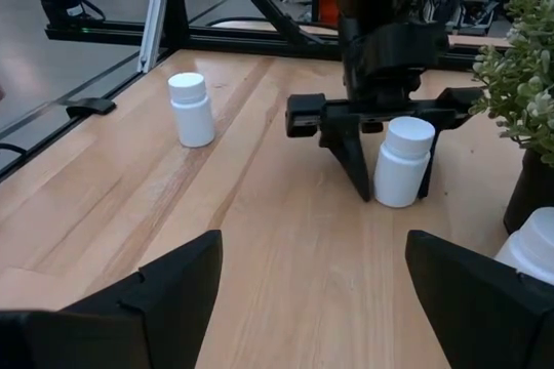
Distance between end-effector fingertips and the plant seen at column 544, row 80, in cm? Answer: 16.5 centimeters
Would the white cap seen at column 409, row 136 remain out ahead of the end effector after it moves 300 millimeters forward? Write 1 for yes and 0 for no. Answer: 0
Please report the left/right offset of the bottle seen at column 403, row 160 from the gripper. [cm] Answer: right 8.5 centimeters
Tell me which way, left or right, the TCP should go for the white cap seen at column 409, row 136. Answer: right
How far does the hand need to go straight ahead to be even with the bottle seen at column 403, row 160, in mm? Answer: 156 millimeters
